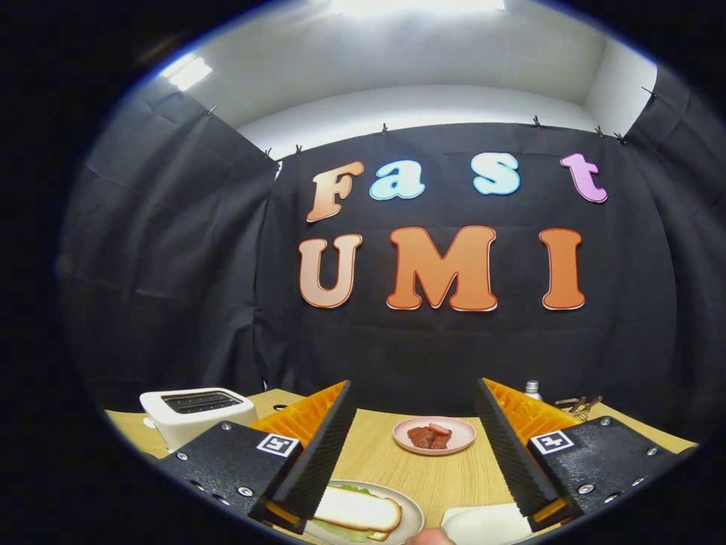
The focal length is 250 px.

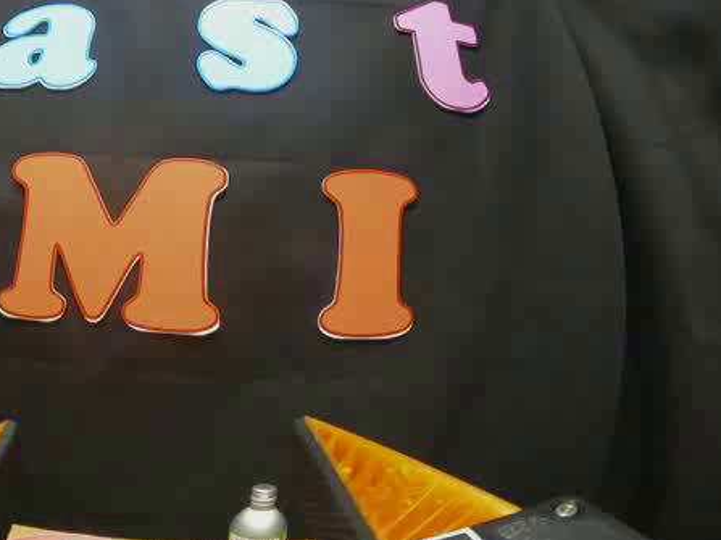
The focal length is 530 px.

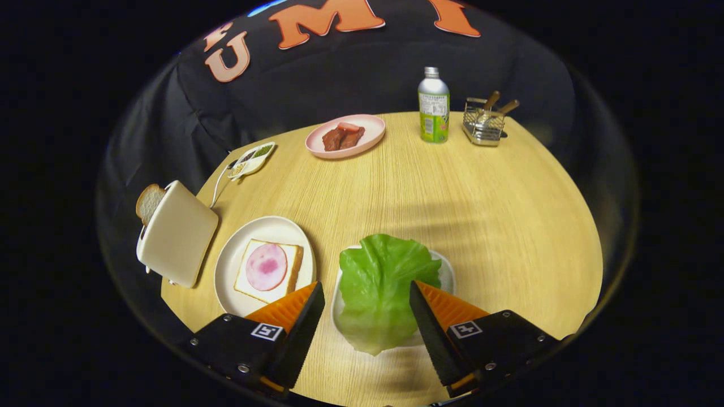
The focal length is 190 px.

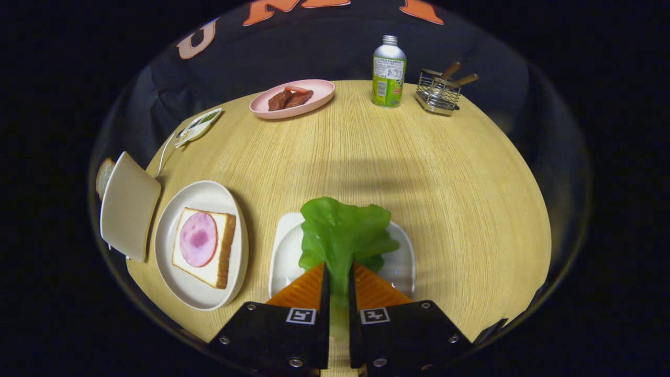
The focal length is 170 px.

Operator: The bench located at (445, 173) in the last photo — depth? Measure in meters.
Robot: 0.209
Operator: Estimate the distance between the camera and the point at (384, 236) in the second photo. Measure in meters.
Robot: 0.883
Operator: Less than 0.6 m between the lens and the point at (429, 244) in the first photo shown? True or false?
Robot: False.
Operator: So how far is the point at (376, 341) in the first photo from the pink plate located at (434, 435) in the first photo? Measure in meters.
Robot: 0.458
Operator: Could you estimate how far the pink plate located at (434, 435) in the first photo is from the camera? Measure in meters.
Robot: 0.438
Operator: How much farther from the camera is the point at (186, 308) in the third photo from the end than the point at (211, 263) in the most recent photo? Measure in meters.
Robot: 0.650
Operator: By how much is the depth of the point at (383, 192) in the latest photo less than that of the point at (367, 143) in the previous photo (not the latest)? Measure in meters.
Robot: 0.158
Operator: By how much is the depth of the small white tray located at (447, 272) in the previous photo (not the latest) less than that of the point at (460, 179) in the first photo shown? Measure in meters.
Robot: 0.661
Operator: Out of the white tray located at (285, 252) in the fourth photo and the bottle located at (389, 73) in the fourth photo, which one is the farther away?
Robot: bottle
